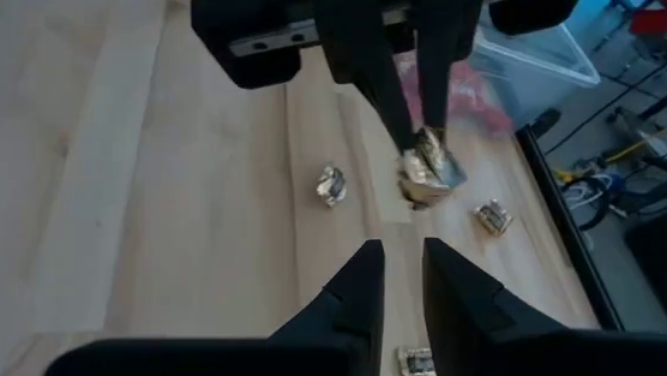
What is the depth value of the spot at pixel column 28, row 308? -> About 0.254 m
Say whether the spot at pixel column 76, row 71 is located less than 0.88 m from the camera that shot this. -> Yes
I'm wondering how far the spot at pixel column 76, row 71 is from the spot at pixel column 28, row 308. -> About 0.209 m
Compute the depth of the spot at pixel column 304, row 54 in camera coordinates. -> About 0.501 m
